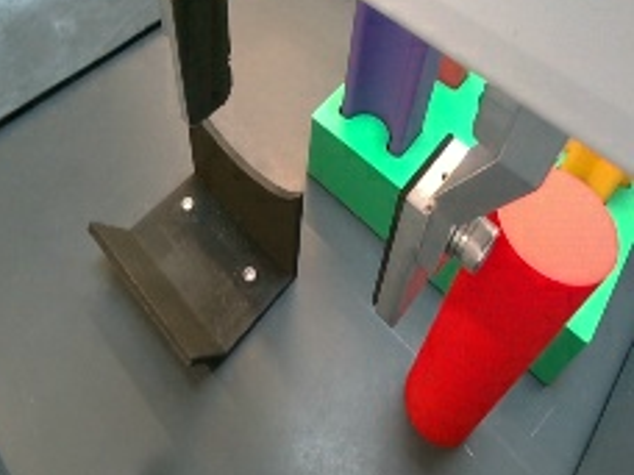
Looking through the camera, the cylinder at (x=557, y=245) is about 17.6 centimeters away.
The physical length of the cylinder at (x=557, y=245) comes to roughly 14.7 centimeters.
